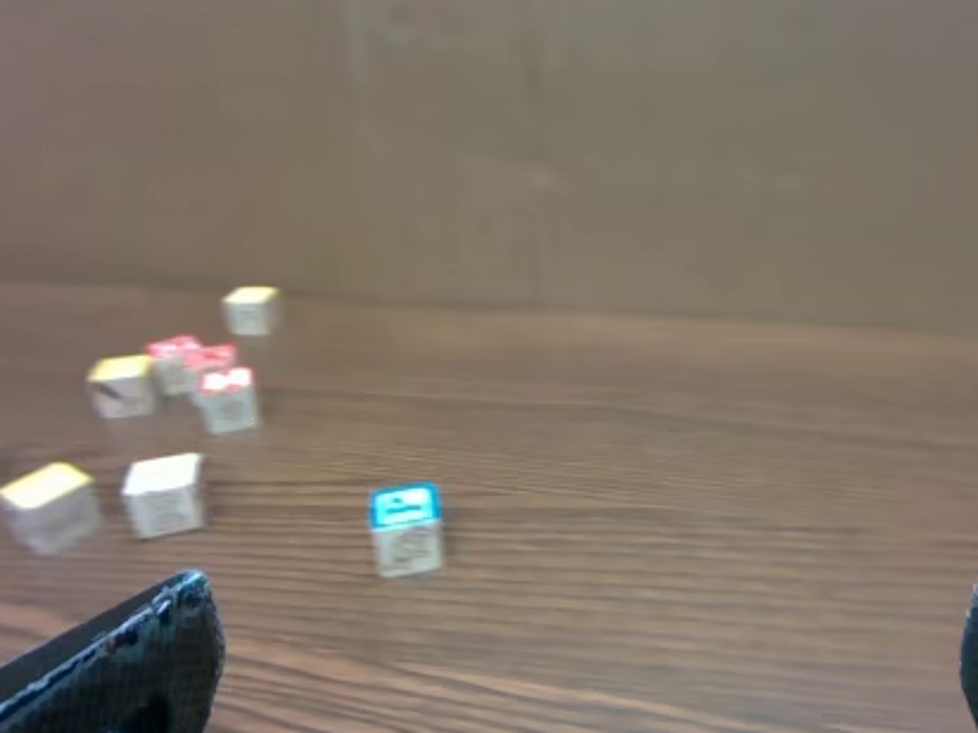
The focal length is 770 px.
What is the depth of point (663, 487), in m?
0.430
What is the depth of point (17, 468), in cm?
45.8
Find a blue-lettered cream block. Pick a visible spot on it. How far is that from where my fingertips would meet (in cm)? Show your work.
Where the fingertips would meet: pixel (584, 616), depth: about 9.5 cm
Blue-lettered cream block: pixel (407, 504), depth: about 37.1 cm
Forward = object depth - fingertip depth = 37.1 - 9.5 = 27.6 cm
Right of the fingertips: about -8.6 cm
Down from the fingertips: about 4.7 cm
Total distance = sqrt(forward^2 + right^2 + down^2) = sqrt(27.6^2 + (-8.6)^2 + 4.7^2) = 29.3 cm
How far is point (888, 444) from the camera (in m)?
0.461
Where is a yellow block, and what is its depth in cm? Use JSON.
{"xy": [58, 477], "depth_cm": 39.6}
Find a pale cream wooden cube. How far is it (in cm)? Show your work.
Location: (162, 494)
Opposite edges: (158, 458), (170, 533)
Apparent span = sqrt((170 - 158)^2 + (533 - 458)^2) = 76 px
Physical span: about 4.0 cm
Distance = focal length * physical span / apparent span = 770 * 4.0 / 76 = 40.5 cm
